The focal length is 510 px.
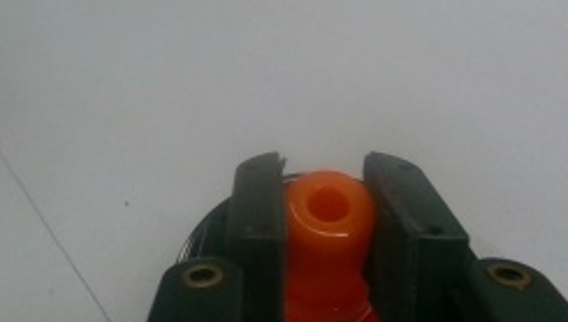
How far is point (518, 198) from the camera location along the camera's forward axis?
149 mm

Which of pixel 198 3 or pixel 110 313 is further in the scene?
pixel 198 3

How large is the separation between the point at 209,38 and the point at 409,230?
0.499ft

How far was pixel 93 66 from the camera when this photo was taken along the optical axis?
196mm

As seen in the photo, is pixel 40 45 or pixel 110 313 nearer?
pixel 110 313

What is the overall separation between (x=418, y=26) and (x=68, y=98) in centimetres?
13.9

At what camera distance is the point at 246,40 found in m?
0.204

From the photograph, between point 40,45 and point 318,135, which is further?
point 40,45

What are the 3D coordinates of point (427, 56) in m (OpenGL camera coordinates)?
(0.055, 0.040, -0.194)

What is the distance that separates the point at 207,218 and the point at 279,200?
0.035 m

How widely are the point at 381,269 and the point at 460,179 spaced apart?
0.078 metres

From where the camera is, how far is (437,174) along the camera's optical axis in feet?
0.510

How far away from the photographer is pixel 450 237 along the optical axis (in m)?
0.073

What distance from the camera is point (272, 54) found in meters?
0.197

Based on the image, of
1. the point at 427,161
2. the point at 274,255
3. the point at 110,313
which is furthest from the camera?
the point at 427,161

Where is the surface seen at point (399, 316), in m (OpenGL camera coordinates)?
(0.018, -0.024, -0.077)

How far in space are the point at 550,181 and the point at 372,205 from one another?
8.8 centimetres

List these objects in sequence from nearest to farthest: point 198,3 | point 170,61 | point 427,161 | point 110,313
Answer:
point 110,313 → point 427,161 → point 170,61 → point 198,3

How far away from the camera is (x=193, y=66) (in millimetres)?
194

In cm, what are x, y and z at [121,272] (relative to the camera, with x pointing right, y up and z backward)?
(-4.4, -3.0, -13.6)

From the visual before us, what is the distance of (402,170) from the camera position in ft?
0.313

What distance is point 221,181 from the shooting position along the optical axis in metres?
0.156

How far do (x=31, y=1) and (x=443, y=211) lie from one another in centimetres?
21.9
